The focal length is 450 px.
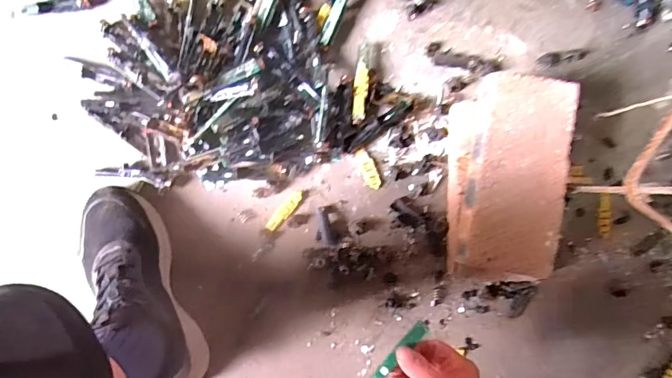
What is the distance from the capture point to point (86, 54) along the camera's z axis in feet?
1.815

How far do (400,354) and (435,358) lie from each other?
1.48 inches

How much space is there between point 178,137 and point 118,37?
142 mm

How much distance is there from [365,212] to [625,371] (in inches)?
16.07

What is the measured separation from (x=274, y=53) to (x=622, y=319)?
57.3 centimetres

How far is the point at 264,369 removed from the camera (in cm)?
58.3

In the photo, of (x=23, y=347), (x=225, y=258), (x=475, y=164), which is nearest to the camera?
(x=23, y=347)

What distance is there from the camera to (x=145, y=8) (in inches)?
21.83

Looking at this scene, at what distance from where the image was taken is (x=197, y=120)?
557mm

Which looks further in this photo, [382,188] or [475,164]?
[382,188]

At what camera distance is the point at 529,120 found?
1.663ft

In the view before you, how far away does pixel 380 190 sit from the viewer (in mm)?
590

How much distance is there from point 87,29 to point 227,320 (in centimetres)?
39.8

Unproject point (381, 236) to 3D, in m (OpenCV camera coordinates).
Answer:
(0.059, 0.062, 0.591)

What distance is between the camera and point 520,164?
20.04 inches

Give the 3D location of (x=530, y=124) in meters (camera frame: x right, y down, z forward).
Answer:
(0.217, -0.073, 0.508)

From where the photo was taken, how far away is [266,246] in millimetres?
579

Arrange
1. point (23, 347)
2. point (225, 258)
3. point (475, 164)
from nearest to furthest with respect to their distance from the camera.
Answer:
point (23, 347) < point (475, 164) < point (225, 258)

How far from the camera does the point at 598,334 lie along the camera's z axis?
605 mm

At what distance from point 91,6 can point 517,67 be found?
0.542 m

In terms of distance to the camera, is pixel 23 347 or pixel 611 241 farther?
pixel 611 241

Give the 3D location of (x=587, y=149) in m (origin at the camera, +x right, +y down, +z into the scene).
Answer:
(0.338, -0.052, 0.609)
